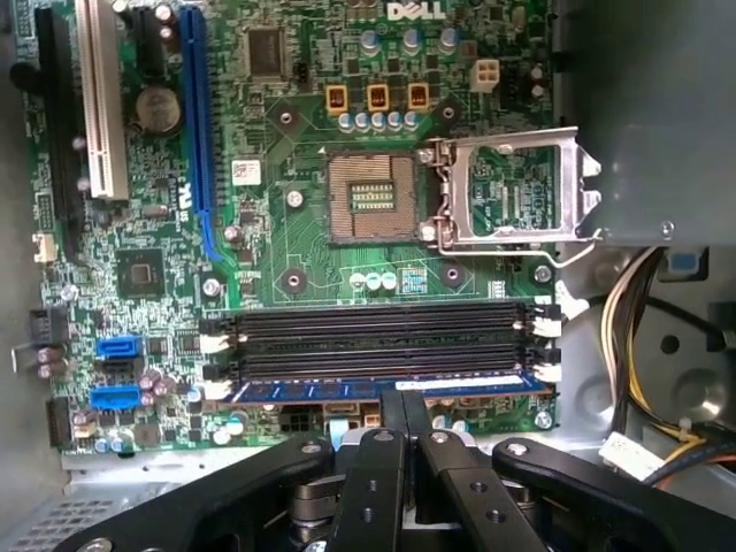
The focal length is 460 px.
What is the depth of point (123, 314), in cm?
21.5
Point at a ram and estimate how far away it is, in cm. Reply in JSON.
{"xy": [299, 389], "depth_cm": 20.1}
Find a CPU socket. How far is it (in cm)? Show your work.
Location: (372, 198)
Endpoints: (371, 154), (371, 242)
Apparent size = 242 - 154 = 88 px
Actual size ≈ 4.0 cm
Depth = focal length · actual size / apparent size = 460 · 4.0 / 88 = 20.9 cm
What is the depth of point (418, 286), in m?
0.217
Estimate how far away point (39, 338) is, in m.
0.206
